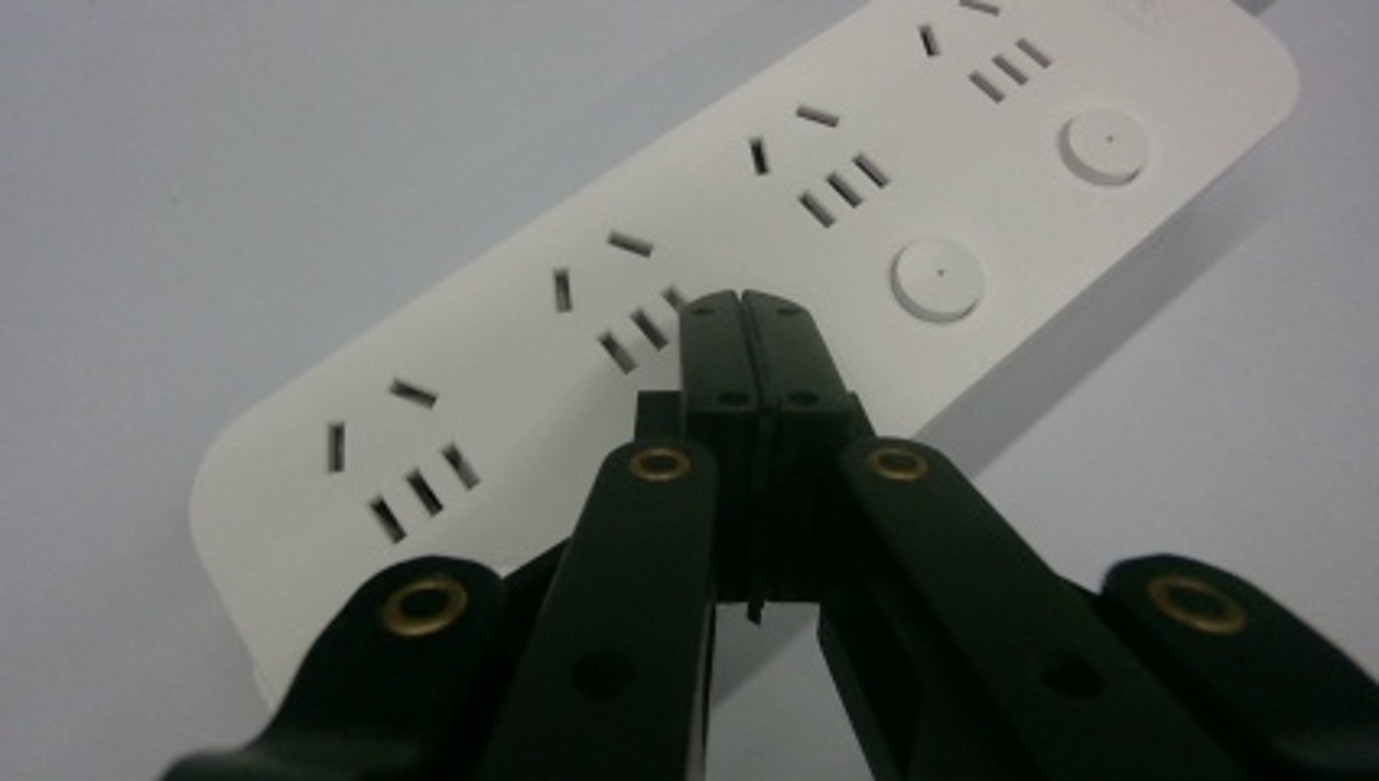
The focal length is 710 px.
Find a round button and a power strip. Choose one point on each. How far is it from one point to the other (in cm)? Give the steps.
Round button: at (935, 271), depth ≈ 11.6 cm
Power strip: at (931, 174), depth ≈ 12.4 cm
Offset in the image plane ≈ 1.9 cm
Depth offset = 12.4 - 11.6 = 0.8 cm
Distance = √(offset in the image plane² + depth offset²) = √(1.9² + 0.8²) = 2.1 cm
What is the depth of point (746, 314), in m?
0.100
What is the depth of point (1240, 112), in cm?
12.8
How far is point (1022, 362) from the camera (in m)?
0.144
